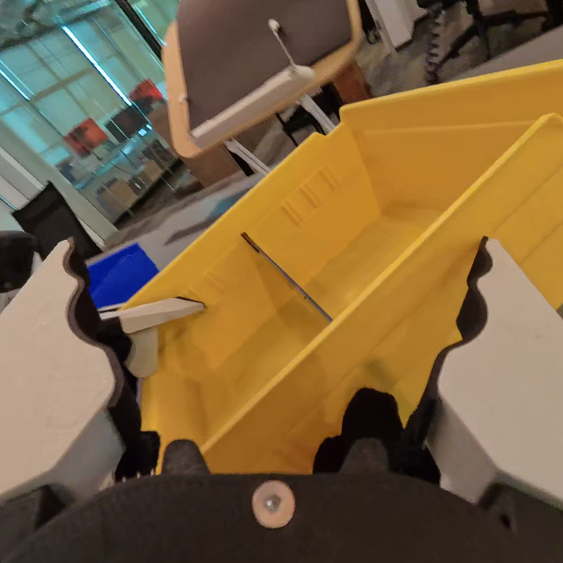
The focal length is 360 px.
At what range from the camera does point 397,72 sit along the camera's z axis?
304.4cm

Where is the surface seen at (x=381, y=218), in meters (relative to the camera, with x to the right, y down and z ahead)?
(0.099, -0.064, 0.350)

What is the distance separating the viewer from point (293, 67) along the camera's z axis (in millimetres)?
394

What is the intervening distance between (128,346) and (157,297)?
4.5 centimetres

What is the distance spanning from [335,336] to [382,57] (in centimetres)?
446.3

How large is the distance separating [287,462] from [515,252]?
0.134 m

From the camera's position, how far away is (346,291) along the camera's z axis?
1.002 ft

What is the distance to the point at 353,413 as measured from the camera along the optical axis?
155mm

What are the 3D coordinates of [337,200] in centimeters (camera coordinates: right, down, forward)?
(5.4, -7.8, 33.4)

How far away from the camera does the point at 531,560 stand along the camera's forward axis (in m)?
0.048

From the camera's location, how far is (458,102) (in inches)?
8.42

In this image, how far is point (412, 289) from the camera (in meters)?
0.144

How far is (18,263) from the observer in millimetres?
294

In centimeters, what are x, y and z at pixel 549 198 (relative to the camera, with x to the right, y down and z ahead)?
(11.8, -3.7, 15.5)

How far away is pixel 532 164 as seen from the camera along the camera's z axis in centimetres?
14.4

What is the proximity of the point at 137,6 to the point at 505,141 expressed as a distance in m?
6.171
